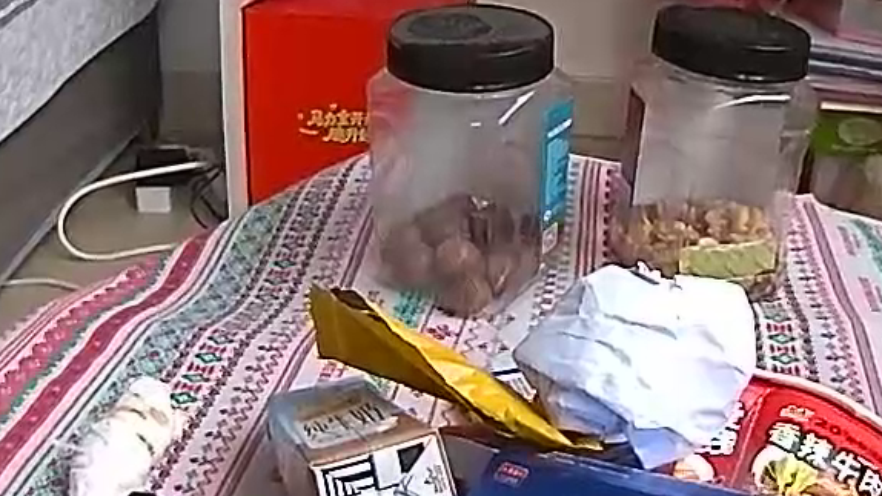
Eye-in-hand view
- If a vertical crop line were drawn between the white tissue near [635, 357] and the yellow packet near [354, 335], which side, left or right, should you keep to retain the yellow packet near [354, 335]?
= left
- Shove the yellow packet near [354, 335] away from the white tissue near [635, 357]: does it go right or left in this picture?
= left
